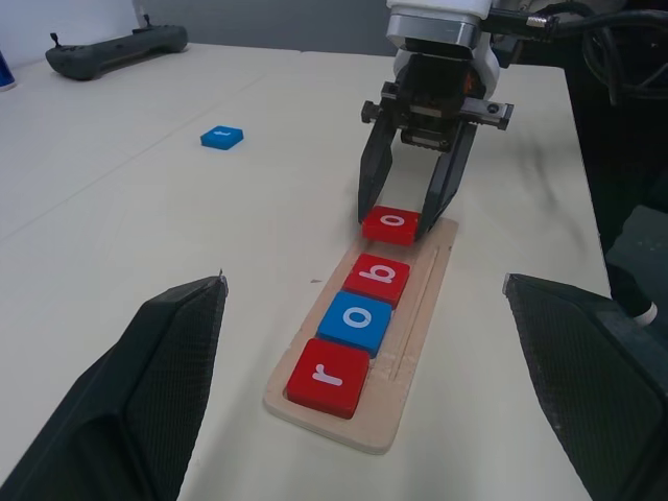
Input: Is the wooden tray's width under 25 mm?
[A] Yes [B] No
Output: B
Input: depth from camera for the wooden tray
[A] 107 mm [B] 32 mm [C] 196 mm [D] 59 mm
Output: C
